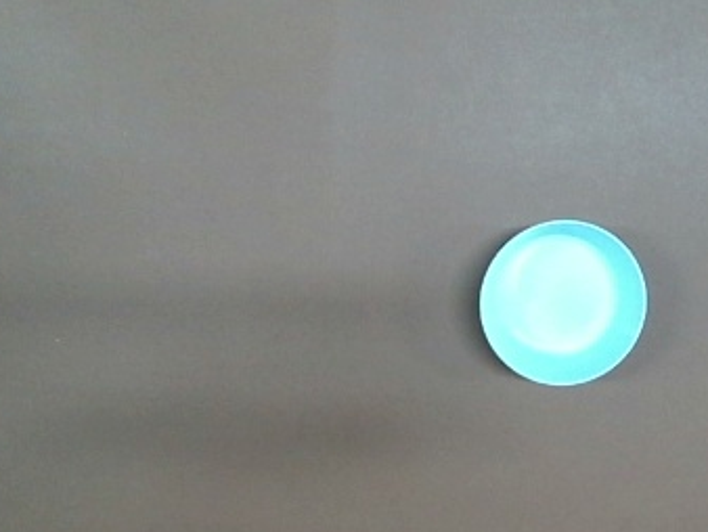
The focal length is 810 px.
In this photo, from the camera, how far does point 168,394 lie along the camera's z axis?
66.8 centimetres

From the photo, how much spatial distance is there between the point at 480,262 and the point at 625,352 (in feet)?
0.42

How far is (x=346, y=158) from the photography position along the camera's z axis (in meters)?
0.62

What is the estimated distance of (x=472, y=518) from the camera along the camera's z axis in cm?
64.4

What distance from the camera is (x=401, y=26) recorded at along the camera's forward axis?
60.8 cm

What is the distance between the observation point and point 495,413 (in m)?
0.63

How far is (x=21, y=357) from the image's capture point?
68.2 centimetres

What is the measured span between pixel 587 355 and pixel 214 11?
373 millimetres

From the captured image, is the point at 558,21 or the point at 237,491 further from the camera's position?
the point at 237,491

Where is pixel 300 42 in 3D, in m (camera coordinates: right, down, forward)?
(-0.036, -0.160, 0.620)

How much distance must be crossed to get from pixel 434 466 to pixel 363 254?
0.18 m

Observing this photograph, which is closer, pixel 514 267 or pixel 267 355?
pixel 514 267

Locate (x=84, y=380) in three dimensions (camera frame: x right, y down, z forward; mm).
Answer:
(-212, 93, 677)

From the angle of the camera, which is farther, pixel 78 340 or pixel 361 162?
pixel 78 340

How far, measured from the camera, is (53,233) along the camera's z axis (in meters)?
0.67

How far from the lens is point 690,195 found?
590 mm

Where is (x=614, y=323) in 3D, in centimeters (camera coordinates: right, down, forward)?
(19.8, 4.3, 59.6)

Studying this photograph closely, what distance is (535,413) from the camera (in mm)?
626

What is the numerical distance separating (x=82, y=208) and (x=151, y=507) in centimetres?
24.6

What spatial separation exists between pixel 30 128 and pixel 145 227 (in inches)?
4.28

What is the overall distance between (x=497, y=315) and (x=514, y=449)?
114 millimetres
